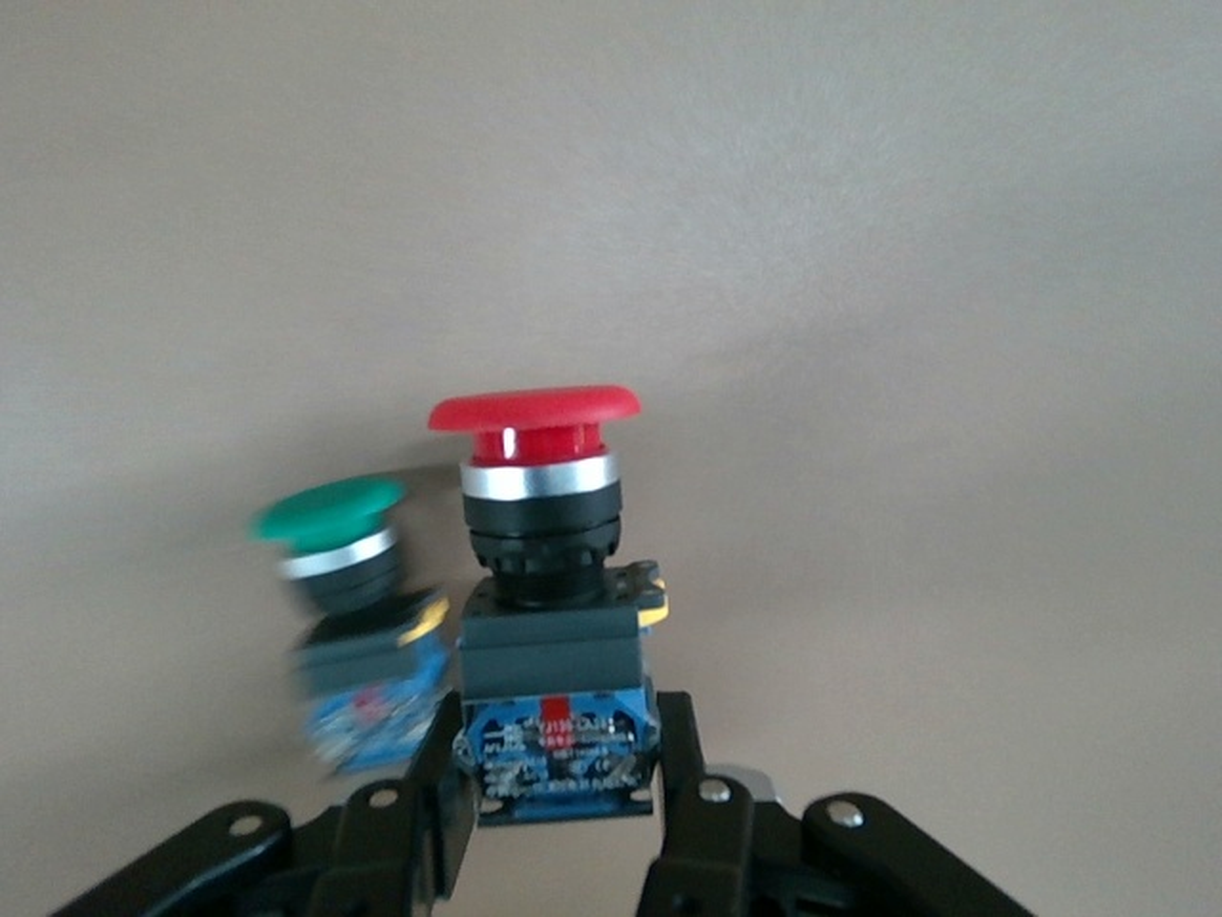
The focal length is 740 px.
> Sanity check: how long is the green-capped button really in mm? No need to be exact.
41 millimeters
